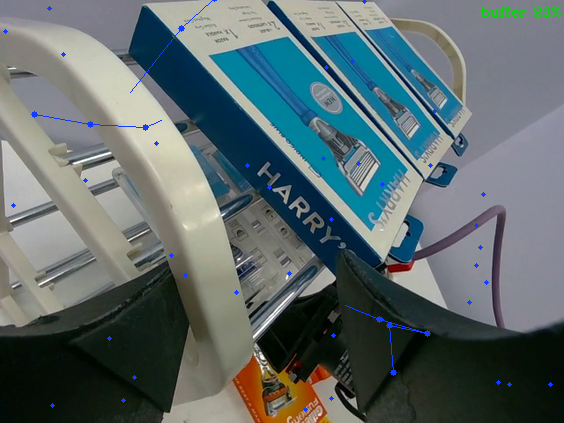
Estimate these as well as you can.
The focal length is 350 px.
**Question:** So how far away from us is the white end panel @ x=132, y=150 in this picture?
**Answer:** The depth is 9.6 cm.

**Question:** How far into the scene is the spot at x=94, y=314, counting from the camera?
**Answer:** Around 7.7 cm.

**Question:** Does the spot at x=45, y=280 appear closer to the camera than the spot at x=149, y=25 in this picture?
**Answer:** no

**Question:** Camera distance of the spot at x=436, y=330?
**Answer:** About 6.5 cm from the camera.

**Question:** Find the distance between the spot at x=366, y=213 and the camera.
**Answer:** 19.9 cm or so.

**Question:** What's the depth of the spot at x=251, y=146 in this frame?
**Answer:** Approximately 19.1 cm.

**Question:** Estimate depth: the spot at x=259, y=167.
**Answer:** Close to 19.5 cm.

